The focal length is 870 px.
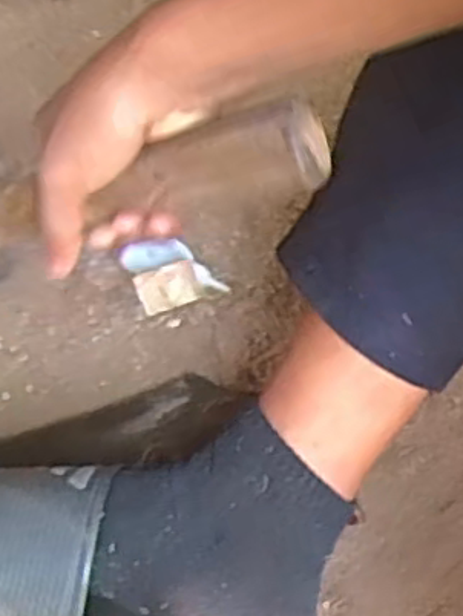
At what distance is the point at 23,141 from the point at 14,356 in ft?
0.583

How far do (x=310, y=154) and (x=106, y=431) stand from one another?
0.295m

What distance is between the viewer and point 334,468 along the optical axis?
426mm

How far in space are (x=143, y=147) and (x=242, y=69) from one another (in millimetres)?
54

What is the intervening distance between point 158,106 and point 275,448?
169 mm

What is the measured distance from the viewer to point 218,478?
430 millimetres

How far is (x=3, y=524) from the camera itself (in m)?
0.430

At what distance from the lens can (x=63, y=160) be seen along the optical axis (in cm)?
38.6

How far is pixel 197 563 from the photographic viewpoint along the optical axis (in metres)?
0.422

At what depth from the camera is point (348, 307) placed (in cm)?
41.3

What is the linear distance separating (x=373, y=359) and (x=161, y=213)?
120mm

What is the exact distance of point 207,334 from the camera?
2.045 ft

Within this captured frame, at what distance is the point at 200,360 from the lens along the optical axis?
615 millimetres

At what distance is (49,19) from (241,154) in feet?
1.439

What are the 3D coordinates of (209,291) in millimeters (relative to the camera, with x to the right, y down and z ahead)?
(-15, -11, 638)

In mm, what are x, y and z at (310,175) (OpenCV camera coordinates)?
(32, -54, 354)

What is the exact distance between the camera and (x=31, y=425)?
1.948ft

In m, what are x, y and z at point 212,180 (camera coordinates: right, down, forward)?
(-0.008, -0.054, 0.374)
